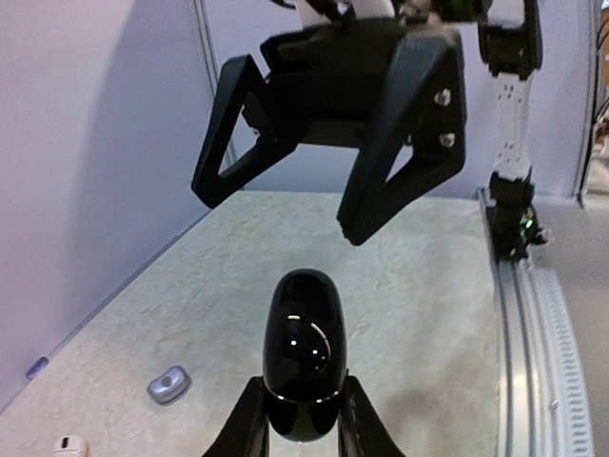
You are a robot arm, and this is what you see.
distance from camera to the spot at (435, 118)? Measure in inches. 4.7 in
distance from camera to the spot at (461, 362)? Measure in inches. 14.4 in
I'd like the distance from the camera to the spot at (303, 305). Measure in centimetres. 8.8 cm
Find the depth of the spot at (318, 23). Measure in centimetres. 15.6 cm
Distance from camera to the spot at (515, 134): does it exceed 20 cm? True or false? true
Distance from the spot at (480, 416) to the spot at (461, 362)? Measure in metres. 0.084 m
